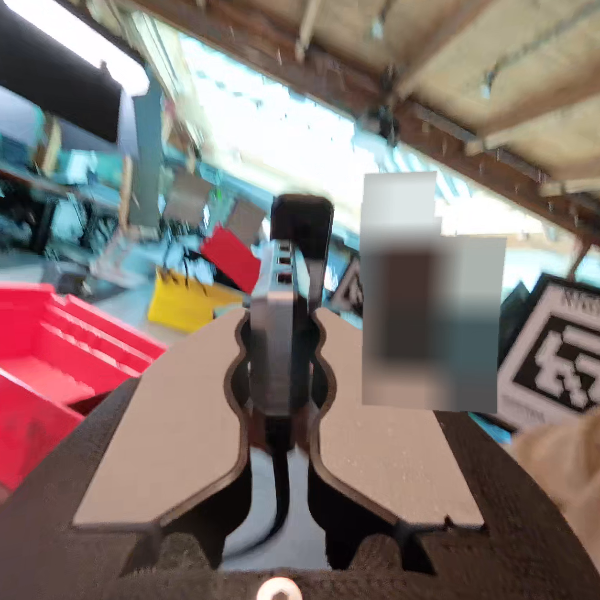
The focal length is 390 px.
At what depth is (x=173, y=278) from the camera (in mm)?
988

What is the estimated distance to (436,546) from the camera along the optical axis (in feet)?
0.188

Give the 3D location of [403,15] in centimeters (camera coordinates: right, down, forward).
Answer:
(94.7, -262.1, 400.0)

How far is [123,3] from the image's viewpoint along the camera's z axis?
4759 millimetres

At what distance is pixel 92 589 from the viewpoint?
1.91 inches

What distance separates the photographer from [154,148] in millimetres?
1204

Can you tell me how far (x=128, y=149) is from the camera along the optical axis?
0.499 meters

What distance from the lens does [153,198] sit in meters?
1.243

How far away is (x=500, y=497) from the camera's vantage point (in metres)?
0.066

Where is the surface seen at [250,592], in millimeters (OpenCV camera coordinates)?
(-7, 39, 46)

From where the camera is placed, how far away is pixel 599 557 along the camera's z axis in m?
0.296
